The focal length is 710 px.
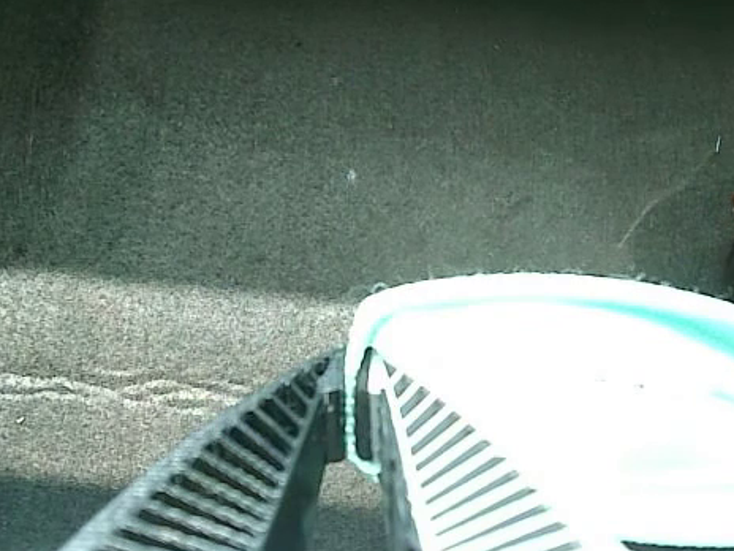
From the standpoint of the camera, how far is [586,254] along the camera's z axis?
28.2cm

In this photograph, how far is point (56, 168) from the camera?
0.958 feet

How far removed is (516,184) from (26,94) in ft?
0.648

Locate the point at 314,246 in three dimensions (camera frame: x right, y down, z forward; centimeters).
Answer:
(-2.1, -1.2, 28.7)

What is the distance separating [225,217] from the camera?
0.289m

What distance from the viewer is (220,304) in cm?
28.6

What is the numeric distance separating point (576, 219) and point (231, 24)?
16.0 centimetres

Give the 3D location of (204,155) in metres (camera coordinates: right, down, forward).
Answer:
(-0.064, -0.047, 0.291)

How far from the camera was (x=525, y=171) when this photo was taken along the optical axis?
28.6 centimetres

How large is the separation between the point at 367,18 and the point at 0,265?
174 millimetres

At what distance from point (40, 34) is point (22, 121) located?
0.036m

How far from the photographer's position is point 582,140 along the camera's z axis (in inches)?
11.26

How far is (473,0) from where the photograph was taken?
0.953ft

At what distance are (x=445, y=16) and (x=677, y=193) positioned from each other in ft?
0.391

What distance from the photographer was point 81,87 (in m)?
0.294

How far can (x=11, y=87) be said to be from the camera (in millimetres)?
295

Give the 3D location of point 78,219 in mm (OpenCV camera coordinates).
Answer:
(-113, -22, 291)

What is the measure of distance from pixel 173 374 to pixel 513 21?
0.196 meters
